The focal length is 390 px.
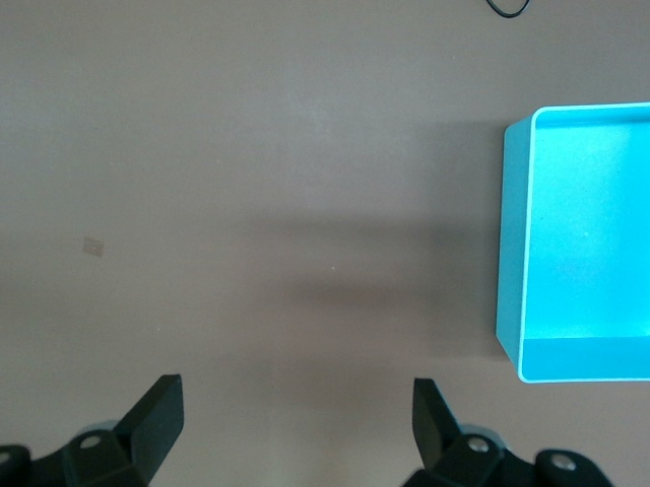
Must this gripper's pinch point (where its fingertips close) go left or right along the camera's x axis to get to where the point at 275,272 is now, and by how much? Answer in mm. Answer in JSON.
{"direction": "left", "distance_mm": 64}

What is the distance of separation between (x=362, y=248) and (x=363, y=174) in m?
0.103

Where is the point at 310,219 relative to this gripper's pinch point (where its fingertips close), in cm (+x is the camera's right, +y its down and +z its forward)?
(-1.3, -9.5, 38.5)

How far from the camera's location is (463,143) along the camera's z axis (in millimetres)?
521

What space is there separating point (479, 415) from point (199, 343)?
0.438 m

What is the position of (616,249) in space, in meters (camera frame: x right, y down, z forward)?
(0.398, 0.005, 0.535)

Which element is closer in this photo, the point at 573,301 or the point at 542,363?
the point at 542,363

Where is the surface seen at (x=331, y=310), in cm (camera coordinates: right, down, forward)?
(0.6, 9.6, 57.2)

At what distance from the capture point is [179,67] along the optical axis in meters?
0.520

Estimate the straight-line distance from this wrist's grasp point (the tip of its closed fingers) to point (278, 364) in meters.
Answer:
0.448

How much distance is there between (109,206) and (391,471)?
23.10 inches

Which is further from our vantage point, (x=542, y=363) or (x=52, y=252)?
(x=52, y=252)

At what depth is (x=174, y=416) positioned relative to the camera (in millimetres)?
142

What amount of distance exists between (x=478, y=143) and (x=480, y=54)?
112mm

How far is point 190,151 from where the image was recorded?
53.9 centimetres

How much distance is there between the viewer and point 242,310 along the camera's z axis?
1.895ft

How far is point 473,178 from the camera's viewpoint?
529mm

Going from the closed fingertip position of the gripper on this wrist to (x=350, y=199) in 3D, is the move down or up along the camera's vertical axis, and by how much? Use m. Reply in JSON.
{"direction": "up", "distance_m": 0.123}

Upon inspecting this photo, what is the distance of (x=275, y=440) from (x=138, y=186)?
0.438m

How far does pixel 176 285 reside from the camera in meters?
0.575

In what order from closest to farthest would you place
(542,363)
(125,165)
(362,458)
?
(542,363)
(125,165)
(362,458)

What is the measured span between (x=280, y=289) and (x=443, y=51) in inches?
15.24

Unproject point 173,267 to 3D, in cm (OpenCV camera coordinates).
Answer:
(-22.5, 3.2, 57.0)

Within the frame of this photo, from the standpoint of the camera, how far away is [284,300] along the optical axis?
57.2cm

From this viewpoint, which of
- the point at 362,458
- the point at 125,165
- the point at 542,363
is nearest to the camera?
the point at 542,363

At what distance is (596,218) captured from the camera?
1.737 ft
